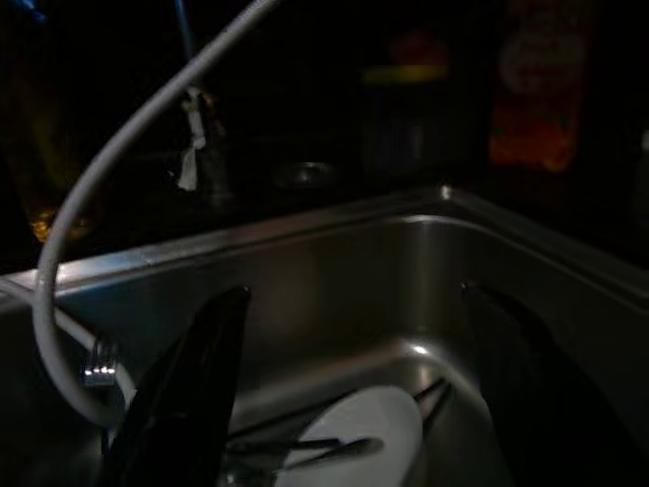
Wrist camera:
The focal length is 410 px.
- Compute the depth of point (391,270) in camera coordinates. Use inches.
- 18.4 inches or so.
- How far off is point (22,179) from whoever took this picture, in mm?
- About 367 millimetres from the camera.
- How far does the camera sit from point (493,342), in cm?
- 9.1 centimetres or so.
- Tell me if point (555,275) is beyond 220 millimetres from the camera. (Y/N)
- Y
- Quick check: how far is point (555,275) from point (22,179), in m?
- Around 0.471 metres, point to point.
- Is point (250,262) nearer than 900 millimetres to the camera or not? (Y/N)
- Y
